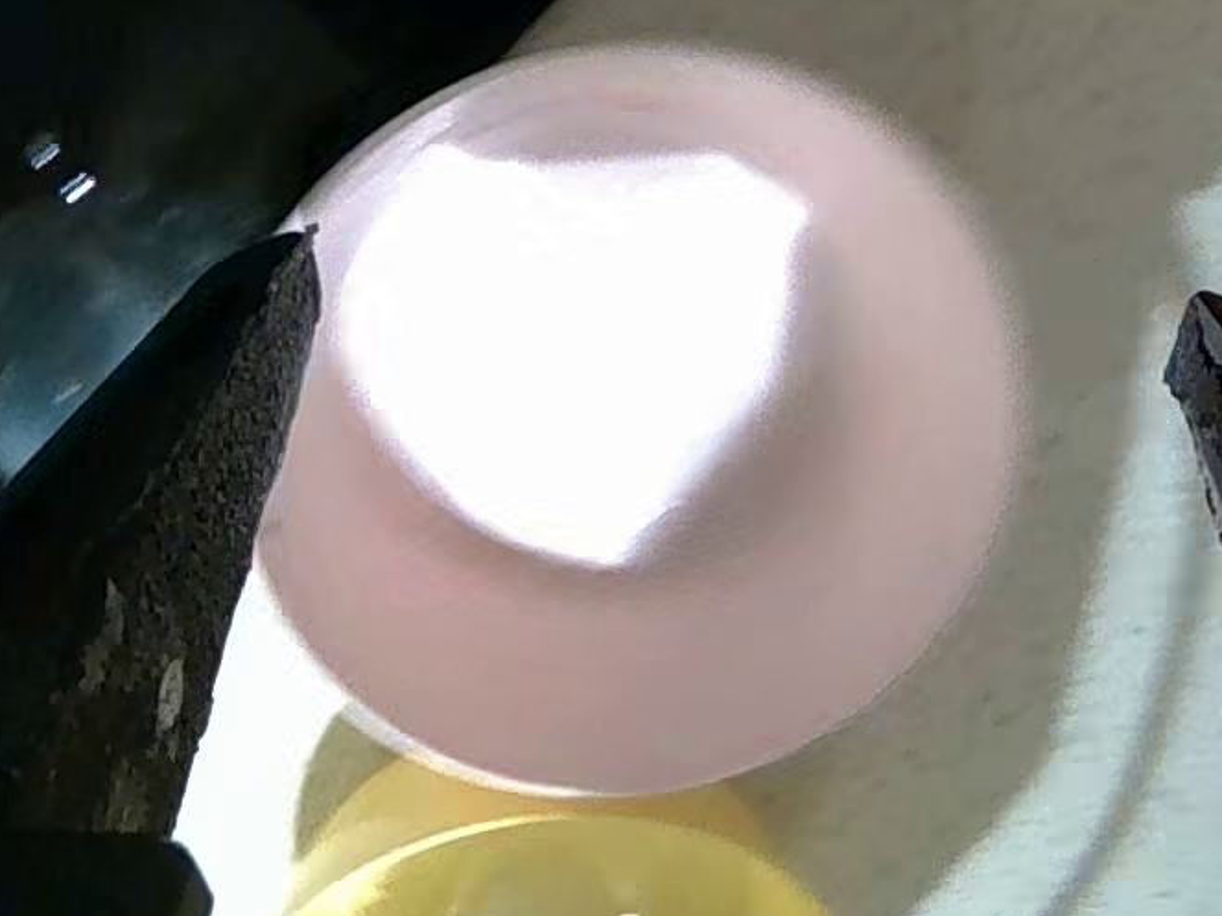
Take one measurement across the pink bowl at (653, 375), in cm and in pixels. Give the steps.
Physical size ≈ 12.6 cm
Edges: (606, 792), (690, 51)
Size in the image = √((690 - 606)² + (792 - 51)²) = 746 px
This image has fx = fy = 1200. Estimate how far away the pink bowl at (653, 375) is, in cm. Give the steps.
Distance from the camera = focal length · physical size / size in the image = 1200 · 12.6 / 746 = 20.3 cm
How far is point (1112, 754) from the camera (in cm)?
27.5
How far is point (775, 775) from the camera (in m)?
0.259
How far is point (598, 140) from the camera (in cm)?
20.7
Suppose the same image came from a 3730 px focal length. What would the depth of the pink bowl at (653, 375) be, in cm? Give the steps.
Distance from the camera = focal length · physical size / size in the image = 3730 · 12.6 / 746 = 63.0 cm
